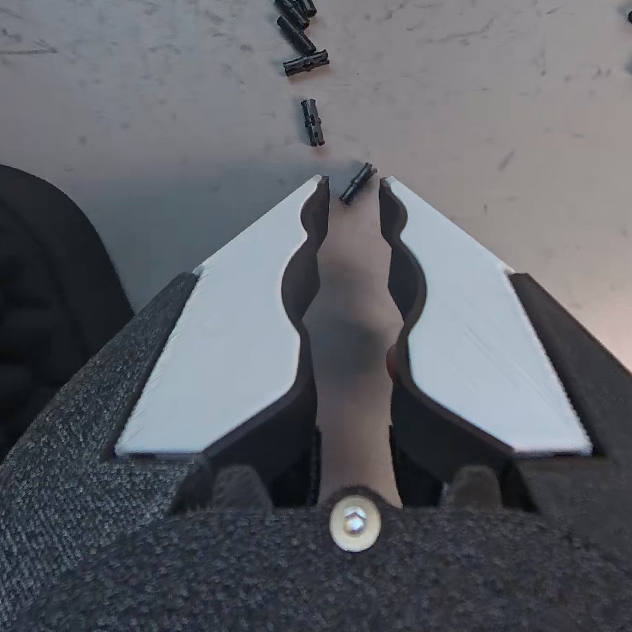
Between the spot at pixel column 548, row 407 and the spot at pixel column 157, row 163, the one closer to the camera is the spot at pixel column 548, row 407.
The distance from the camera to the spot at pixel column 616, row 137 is 15 cm.
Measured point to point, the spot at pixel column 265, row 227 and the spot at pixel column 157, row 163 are 7 cm apart.
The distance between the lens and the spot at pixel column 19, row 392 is 14 cm.
